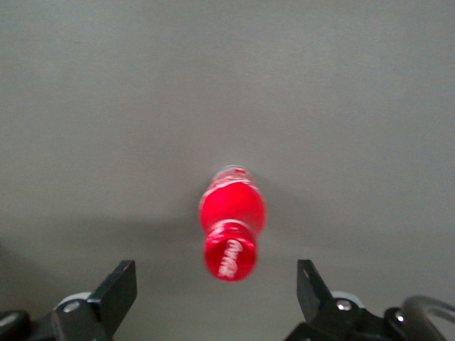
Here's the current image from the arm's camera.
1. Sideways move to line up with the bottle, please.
10 millimeters right to line up with the bottle.
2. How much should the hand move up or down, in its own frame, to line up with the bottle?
Moving 28 millimeters up aligns it.
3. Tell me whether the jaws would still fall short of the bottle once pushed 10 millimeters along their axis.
yes
